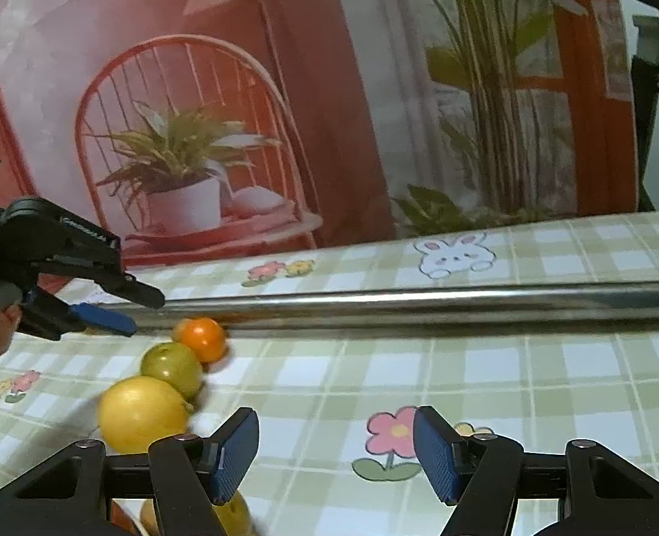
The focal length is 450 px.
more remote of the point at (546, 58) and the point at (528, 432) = The point at (546, 58)
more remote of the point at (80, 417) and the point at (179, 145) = The point at (179, 145)
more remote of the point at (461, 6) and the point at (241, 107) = The point at (241, 107)
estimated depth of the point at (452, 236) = 0.462 m
